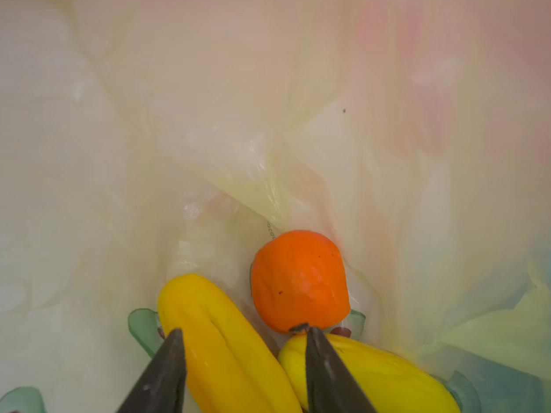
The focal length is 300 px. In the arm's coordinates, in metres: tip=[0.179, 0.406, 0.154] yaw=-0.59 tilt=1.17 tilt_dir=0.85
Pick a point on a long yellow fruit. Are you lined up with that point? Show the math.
Long yellow fruit: pixel (229, 362)
Where the gripper would land if lowered straight down: (179, 392)
Gap right in the image ≈ 0.023 m
Gap up in the image ≈ 0.011 m
Image right, in the arm's axes = (cos(yaw), sin(yaw)) = (cos(-0.59), sin(-0.59)) = (0.831, -0.556)
Image up, in the arm's axes = (-sin(yaw), cos(yaw)) = (0.556, 0.831)
Move = gap right × image right + gap up × image up = 0.023 × (0.831, -0.556) + 0.011 × (0.556, 0.831) = (0.025, -0.004) m
Goal = tip + move = (0.179, 0.406) + (0.025, -0.004) = (0.204, 0.402) m
Length of the move = √(0.025² + (-0.004)²) = 0.025 m
Lined up (within 0.02 m)? 0.025 ≥ 0.02, so no
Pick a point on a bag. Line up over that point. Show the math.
Bag: pixel (90, 129)
Where the gripper would land if lowered straight down: (179, 392)
Gap right in the image ≈ -0.114 m
Gap up in the image ≈ 0.199 m
Image right, in the arm's axes = (cos(yaw), sin(yaw)) = (cos(-0.59), sin(-0.59)) = (0.831, -0.556)
Image up, in the arm's axes = (-sin(yaw), cos(yaw)) = (0.556, 0.831)
Move = gap right × image right + gap up × image up = -0.114 × (0.831, -0.556) + 0.199 × (0.556, 0.831) = (0.016, 0.229) m
Goal = tip + move = (0.179, 0.406) + (0.016, 0.229) = (0.195, 0.635) m
Length of the move = √(0.016² + 0.229²) = 0.230 m
Lined up already (within 0.02 m)? 0.230 ≥ 0.02, so no
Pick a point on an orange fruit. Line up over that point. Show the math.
Orange fruit: pixel (299, 281)
Where the gripper would land if lowered straight down: (179, 392)
Gap right in the image ≈ 0.069 m
Gap up in the image ≈ 0.056 m
Image right, in the arm's axes = (cos(yaw), sin(yaw)) = (cos(-0.59), sin(-0.59)) = (0.831, -0.556)
Image up, in the arm's axes = (-sin(yaw), cos(yaw)) = (0.556, 0.831)
Move = gap right × image right + gap up × image up = 0.069 × (0.831, -0.556) + 0.056 × (0.556, 0.831) = (0.088, 0.008) m
Goal = tip + move = (0.179, 0.406) + (0.088, 0.008) = (0.267, 0.414) m
Length of the move = √(0.088² + 0.008²) = 0.088 m
Lined up already (within 0.02 m)? 0.088 ≥ 0.02, so no
